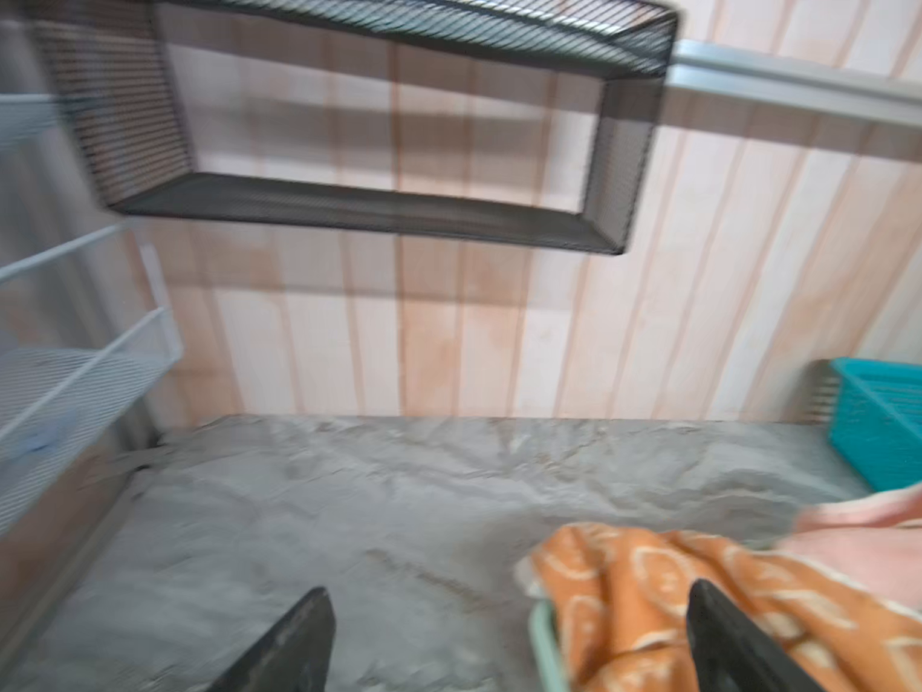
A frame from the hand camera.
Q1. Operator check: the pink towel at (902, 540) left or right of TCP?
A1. right

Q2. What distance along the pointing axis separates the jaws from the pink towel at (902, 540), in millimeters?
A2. 114

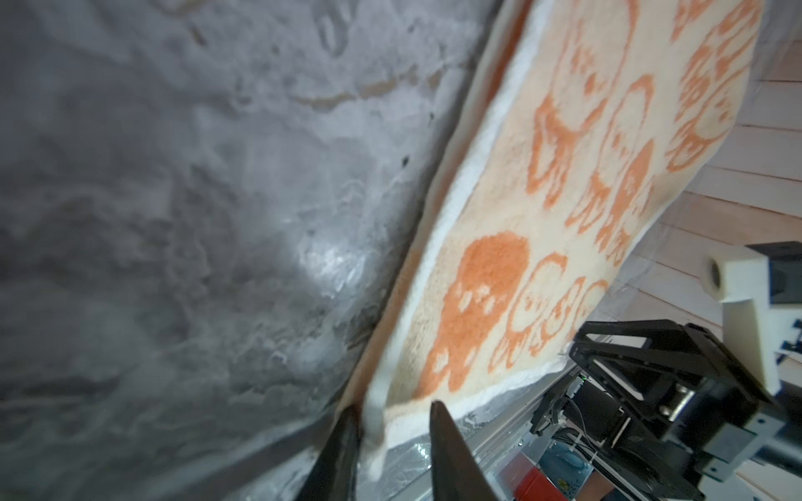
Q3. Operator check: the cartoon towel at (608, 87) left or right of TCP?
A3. right

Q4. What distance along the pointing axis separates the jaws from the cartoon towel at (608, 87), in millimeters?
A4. 53

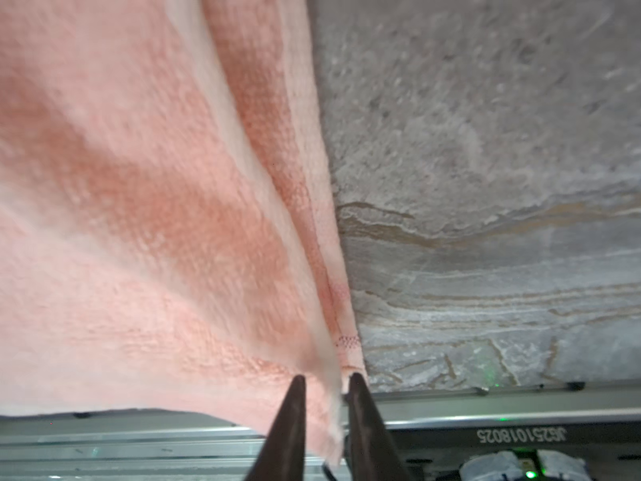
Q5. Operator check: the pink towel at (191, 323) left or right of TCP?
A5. left

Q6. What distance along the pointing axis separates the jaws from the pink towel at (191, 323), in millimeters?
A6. 13

